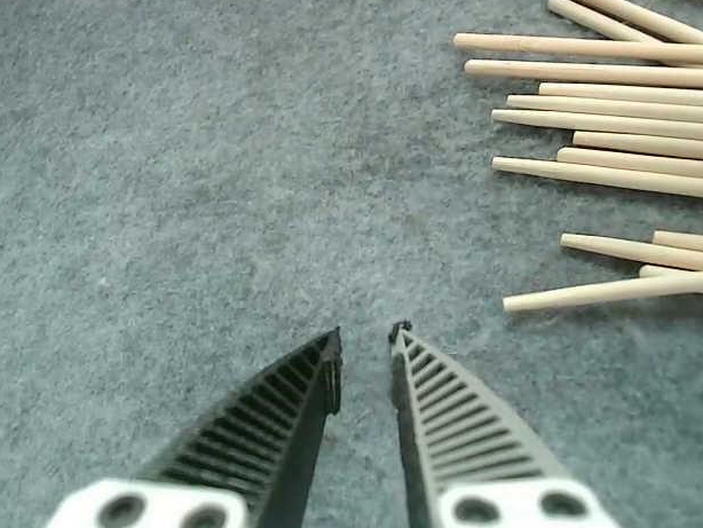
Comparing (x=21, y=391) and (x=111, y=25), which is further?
(x=111, y=25)

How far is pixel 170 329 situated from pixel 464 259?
116 mm

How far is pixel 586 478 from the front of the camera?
139mm

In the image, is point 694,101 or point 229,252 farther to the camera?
point 229,252

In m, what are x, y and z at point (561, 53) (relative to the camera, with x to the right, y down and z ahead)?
(0.077, -0.077, 0.189)

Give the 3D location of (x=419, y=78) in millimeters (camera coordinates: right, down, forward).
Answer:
(28, -75, 210)

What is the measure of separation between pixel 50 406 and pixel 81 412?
0.66 inches

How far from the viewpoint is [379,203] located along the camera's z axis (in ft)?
0.633

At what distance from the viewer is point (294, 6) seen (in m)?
0.253

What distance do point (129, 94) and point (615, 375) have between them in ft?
0.836

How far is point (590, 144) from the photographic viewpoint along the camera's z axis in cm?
17.2

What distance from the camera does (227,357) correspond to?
7.47 inches

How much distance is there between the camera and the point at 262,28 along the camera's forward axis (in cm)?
25.4

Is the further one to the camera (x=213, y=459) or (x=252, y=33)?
(x=252, y=33)

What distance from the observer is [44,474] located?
197 mm

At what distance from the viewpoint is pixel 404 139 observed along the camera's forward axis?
20.0 centimetres

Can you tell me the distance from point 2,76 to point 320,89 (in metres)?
0.226

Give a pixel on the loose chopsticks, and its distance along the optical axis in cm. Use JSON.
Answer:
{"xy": [631, 102], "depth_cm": 16.9}
